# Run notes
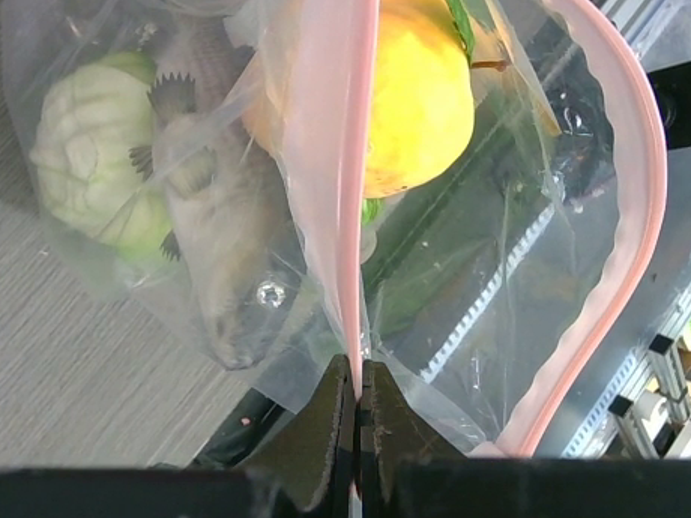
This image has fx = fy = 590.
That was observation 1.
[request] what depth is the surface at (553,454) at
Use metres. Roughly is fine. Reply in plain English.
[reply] By my estimate, the surface at (553,454) is 0.76 m from the camera.
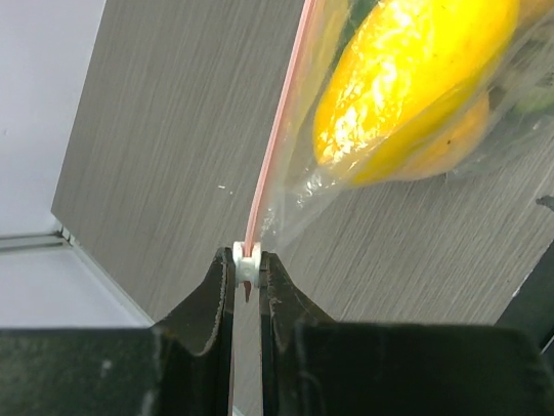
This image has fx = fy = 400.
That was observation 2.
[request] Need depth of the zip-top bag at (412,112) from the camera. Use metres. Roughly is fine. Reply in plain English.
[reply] Looking through the camera, the zip-top bag at (412,112) is about 0.15 m away.
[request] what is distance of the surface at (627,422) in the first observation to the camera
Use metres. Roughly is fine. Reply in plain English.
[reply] The distance from the camera to the surface at (627,422) in the first observation comes out to 0.83 m.
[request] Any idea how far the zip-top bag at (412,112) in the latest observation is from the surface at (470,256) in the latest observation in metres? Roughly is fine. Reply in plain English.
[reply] distance from the zip-top bag at (412,112) in the latest observation to the surface at (470,256) in the latest observation is roughly 0.26 m
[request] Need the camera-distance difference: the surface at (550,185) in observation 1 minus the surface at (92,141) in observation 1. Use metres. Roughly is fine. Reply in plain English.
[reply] Subtracting the depth of the surface at (92,141) in observation 1 from that of the surface at (550,185) in observation 1 gives 0.30 m.
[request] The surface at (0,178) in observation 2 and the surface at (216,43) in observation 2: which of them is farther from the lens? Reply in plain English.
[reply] Of the surface at (0,178) in observation 2 and the surface at (216,43) in observation 2, the more remote from the camera is the surface at (0,178) in observation 2.
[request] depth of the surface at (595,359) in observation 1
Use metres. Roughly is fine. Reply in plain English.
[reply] Looking through the camera, the surface at (595,359) in observation 1 is about 0.75 m away.
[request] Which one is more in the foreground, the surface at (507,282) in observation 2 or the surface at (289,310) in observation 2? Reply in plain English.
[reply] In the depth comparison of the surface at (507,282) in observation 2 and the surface at (289,310) in observation 2, the closer one is the surface at (289,310) in observation 2.
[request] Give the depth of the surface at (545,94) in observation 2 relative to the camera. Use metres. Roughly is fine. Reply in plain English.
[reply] The surface at (545,94) in observation 2 appears at a camera distance of 0.33 m.
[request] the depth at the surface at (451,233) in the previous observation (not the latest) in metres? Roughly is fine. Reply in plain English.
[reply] The distance between the lens and the surface at (451,233) in the previous observation (not the latest) is 0.51 m.
